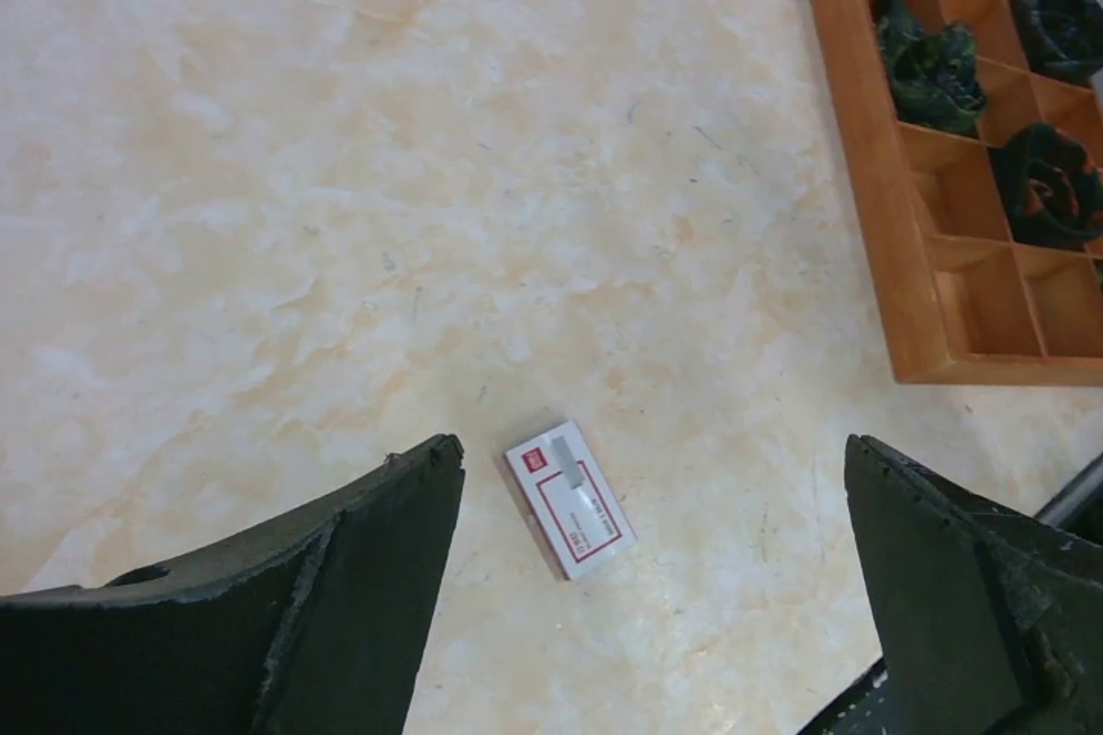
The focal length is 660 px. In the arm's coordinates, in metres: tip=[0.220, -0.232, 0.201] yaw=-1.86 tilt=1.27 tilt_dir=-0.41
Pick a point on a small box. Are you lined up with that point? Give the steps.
Small box: pixel (589, 532)
Where the gripper would land, going straight down: (501, 545)
Error right in the image ≈ 0.039 m
Error up in the image ≈ 0.008 m
Image right, in the arm's axes = (cos(yaw), sin(yaw)) = (cos(-1.86), sin(-1.86)) = (-0.285, -0.958)
Image up, in the arm's axes = (-sin(yaw), cos(yaw)) = (0.958, -0.285)
Move = error right × image right + error up × image up = 0.039 × (-0.285, -0.958) + 0.008 × (0.958, -0.285) = (-0.003, -0.040) m
Goal = tip + move = (0.220, -0.232) + (-0.003, -0.040) = (0.217, -0.272) m
Length of the move = √((-0.003)² + (-0.040)²) = 0.040 m
Lined up (within 0.02 m)? 0.040 ≥ 0.02, so no
